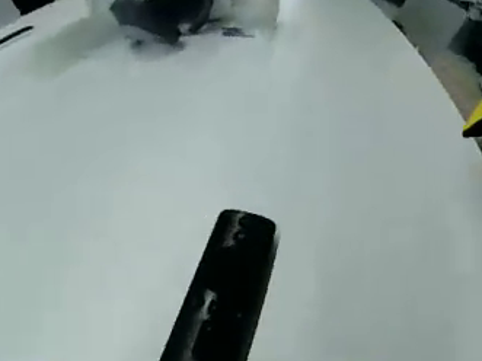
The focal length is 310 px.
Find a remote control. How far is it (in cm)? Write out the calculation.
Pixel: (210, 336)
Edge pixels: (173, 325), (248, 355)
Size in the image = sqrt((248 - 173)**2 + (355 - 325)**2) = 81 px
Physical size ~ 4.0 cm
Depth = focal length * physical size / size in the image = 310 * 4.0 / 81 = 15.3 cm
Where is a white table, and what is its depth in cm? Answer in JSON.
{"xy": [9, 224], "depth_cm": 20.5}
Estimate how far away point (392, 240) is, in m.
0.189
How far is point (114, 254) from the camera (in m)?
0.189
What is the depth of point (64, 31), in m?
0.505
